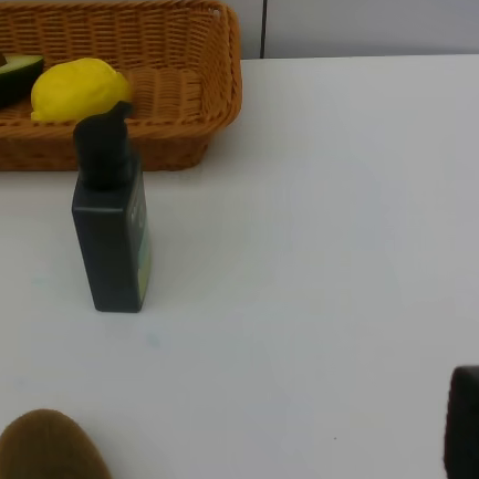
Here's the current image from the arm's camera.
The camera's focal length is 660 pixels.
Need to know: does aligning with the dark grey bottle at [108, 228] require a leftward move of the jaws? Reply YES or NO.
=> YES.
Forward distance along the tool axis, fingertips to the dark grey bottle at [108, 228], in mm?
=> The forward distance from the fingertips along the gripper's axis to the dark grey bottle at [108, 228] is 262 millimeters.
